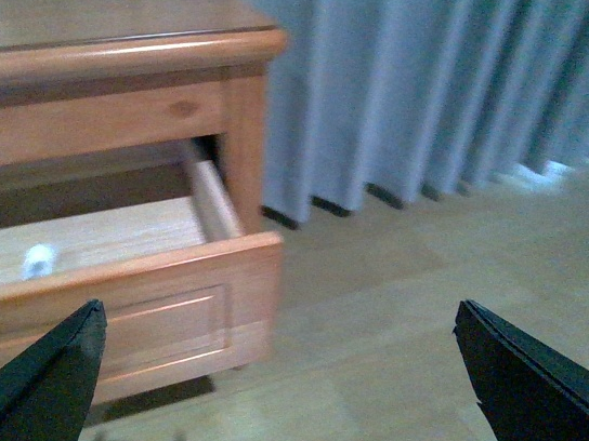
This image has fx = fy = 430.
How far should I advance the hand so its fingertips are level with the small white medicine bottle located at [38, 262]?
Around 26.7 centimetres forward.
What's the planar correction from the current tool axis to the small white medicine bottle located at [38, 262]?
The gripper should go 20.9 centimetres to the left and 17.7 centimetres down.
